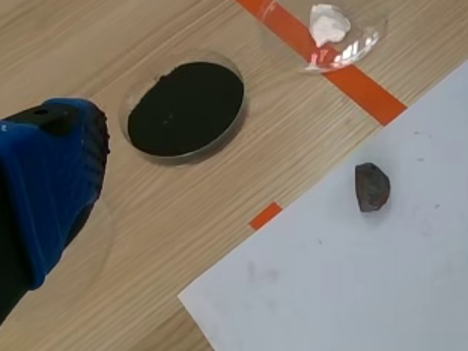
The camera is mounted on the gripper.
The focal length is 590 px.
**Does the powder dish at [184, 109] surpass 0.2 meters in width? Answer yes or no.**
no

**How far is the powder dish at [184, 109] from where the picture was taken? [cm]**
~40.8 centimeters

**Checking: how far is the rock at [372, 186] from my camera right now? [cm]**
~33.1 centimeters

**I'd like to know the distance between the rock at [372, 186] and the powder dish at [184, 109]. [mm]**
~147 millimeters

